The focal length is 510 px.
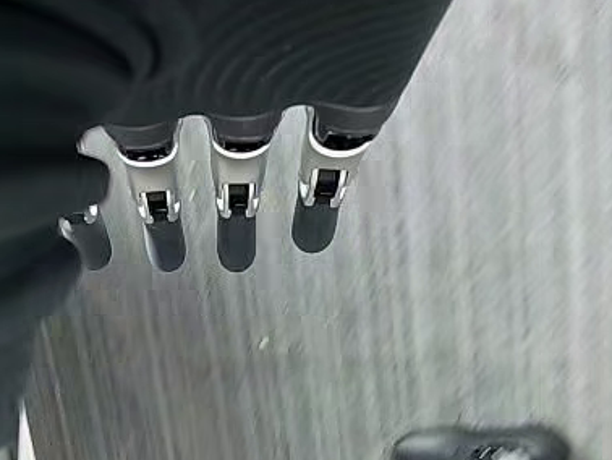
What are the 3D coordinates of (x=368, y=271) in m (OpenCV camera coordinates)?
(0.076, 0.053, 0.665)

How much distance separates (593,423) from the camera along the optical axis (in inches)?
23.54

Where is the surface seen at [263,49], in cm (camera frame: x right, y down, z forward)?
(-0.7, -2.7, 8.3)

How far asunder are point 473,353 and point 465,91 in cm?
29.1

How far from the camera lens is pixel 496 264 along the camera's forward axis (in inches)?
24.38

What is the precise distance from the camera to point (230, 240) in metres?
0.180

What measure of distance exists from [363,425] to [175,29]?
68.7 cm

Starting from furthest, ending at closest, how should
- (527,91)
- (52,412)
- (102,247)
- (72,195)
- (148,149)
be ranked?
(52,412)
(527,91)
(102,247)
(148,149)
(72,195)

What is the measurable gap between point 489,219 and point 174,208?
0.519m

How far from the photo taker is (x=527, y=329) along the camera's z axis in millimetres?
613

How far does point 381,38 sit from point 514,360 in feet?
1.980

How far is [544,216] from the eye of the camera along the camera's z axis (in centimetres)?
60.2

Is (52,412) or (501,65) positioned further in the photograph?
(52,412)

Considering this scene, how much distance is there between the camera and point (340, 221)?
2.199ft

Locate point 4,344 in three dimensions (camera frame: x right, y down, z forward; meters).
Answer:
(-0.038, 0.014, 0.058)

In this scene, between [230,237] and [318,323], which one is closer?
[230,237]

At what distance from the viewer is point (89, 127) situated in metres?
0.066

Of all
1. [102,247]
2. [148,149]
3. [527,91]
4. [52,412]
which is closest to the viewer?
[148,149]

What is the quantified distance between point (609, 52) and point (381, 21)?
0.578 meters

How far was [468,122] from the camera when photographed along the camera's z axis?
0.619 m

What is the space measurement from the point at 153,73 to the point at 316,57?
0.026 m

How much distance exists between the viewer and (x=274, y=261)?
2.313ft

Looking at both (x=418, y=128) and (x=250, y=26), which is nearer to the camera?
(x=250, y=26)
